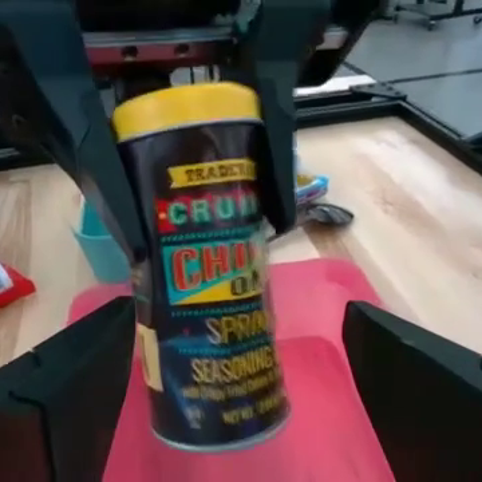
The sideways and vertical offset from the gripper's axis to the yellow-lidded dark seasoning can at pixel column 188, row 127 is 14 millimetres left and 43 millimetres up.
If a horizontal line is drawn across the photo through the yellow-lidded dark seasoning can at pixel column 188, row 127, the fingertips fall below it.
